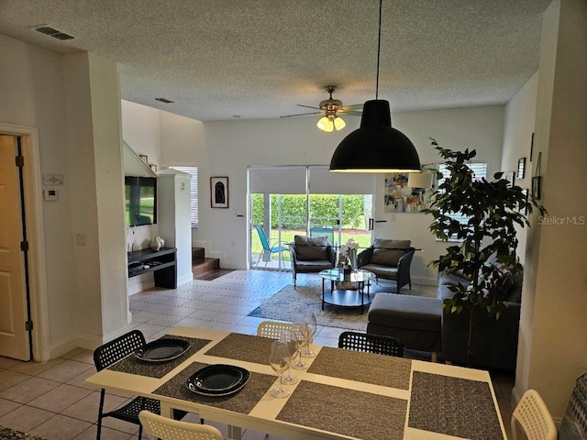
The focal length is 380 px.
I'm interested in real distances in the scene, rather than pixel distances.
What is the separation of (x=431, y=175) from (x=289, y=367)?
5.07 meters

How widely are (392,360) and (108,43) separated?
341 cm

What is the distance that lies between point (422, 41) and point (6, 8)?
315 centimetres

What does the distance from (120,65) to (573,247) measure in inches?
170

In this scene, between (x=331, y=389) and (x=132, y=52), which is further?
(x=132, y=52)

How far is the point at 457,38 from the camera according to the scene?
10.4 ft

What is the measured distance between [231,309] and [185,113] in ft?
11.6

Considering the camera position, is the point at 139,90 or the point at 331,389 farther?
the point at 139,90

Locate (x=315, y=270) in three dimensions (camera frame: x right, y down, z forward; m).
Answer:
(0.35, 0.83, 6.23)

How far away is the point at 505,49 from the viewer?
3.41m

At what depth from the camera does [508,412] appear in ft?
9.36

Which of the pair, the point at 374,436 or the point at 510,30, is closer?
the point at 374,436

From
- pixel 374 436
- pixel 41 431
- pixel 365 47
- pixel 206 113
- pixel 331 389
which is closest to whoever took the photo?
pixel 374 436

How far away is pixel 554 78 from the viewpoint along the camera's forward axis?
2.46 meters

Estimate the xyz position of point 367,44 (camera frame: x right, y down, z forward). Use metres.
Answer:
(0.64, -1.52, 3.29)

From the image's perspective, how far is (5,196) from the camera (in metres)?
3.51

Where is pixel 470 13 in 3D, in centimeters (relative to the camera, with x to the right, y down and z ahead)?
(127, -148, 272)

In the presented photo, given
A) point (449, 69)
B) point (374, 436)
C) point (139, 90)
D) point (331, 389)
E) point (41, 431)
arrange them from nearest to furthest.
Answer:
point (374, 436) < point (331, 389) < point (41, 431) < point (449, 69) < point (139, 90)

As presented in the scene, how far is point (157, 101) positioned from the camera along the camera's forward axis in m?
5.66

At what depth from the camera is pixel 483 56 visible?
3.60m

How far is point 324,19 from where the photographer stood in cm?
281

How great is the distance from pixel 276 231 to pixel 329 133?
216 cm

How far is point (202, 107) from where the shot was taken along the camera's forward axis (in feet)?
20.0
